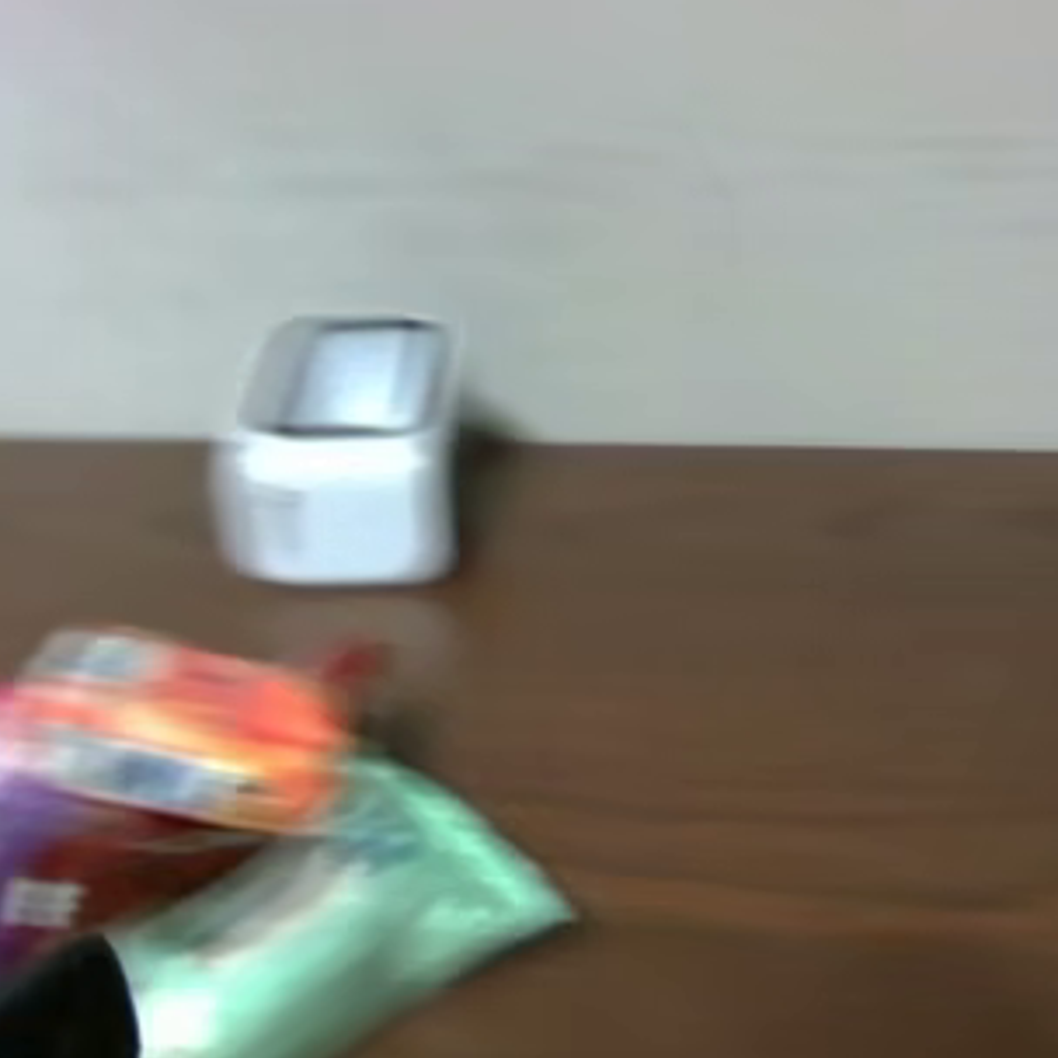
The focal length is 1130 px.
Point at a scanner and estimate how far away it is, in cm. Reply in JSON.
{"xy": [342, 447], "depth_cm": 46.4}
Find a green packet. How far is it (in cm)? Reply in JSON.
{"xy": [321, 944], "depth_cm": 27.2}
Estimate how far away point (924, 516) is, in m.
0.530
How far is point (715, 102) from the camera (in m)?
0.523
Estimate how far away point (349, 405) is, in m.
0.496
